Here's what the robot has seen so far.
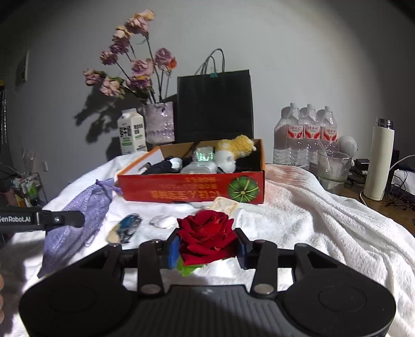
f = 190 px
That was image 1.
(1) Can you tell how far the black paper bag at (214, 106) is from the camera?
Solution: 565 mm.
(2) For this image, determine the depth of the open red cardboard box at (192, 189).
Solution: 369 mm.
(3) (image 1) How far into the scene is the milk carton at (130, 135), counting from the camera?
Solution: 614 mm.
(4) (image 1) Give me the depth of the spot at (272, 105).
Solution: 599 mm.
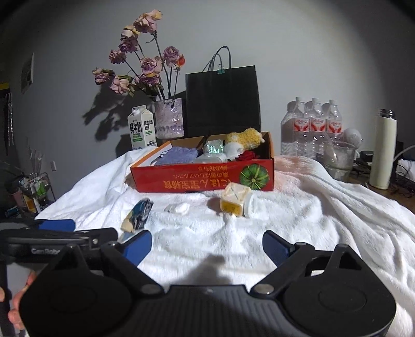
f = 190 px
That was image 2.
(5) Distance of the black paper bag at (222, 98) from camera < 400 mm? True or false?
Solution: False.
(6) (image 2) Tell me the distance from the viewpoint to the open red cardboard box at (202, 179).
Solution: 386 mm.
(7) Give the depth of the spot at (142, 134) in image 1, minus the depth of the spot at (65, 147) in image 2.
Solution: -422 mm.
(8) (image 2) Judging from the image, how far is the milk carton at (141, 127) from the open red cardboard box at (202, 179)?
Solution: 383 mm.
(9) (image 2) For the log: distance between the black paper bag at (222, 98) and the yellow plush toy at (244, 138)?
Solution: 193 mm.
